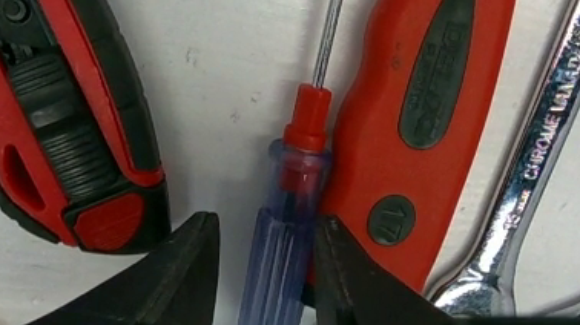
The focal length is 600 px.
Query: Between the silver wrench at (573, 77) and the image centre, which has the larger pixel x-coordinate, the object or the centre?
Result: the object
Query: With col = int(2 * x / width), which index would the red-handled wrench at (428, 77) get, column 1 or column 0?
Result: column 1
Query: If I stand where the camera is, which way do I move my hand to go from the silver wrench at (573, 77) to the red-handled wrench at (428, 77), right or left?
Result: left
